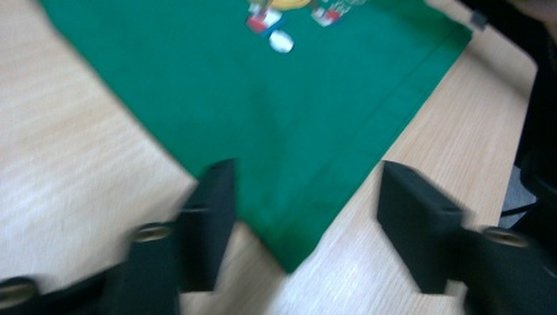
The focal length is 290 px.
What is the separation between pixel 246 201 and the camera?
13.2cm

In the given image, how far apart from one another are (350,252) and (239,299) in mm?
57

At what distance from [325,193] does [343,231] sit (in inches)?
0.83

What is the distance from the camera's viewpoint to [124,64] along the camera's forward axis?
148 millimetres

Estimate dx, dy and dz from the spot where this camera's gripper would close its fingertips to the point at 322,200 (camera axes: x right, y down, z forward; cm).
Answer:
(1.3, 1.5, 3.4)

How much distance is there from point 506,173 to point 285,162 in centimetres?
18.1

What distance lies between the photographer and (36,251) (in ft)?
0.32

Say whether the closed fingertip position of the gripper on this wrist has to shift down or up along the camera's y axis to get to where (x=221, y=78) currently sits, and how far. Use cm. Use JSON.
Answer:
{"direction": "up", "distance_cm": 5.3}

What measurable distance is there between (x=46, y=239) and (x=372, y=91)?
20.3cm

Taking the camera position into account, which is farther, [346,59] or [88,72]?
[346,59]

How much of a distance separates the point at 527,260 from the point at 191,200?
7.2 cm

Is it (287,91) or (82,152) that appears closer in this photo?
(82,152)

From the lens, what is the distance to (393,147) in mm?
186

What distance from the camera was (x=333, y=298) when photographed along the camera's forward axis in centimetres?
12.3

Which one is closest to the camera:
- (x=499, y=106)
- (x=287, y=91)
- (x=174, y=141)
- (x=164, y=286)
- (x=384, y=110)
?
(x=164, y=286)

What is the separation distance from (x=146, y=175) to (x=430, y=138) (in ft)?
0.61

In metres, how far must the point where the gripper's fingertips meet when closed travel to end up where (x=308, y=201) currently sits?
0.03

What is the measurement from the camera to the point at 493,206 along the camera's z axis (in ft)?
0.62

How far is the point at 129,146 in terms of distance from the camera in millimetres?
128

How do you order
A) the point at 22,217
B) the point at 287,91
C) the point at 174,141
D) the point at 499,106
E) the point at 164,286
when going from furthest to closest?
the point at 499,106, the point at 287,91, the point at 174,141, the point at 22,217, the point at 164,286

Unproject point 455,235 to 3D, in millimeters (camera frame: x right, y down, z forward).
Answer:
(42, 18, 66)

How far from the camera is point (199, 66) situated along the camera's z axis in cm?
16.5

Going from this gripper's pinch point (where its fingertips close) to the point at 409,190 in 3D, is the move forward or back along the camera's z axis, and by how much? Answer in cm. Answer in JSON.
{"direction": "back", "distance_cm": 3.5}

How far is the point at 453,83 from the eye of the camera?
0.26 m

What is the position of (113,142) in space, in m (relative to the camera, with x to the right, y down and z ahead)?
(-0.073, -0.007, 0.127)

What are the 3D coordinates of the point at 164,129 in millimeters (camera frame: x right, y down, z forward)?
(-54, -13, 137)
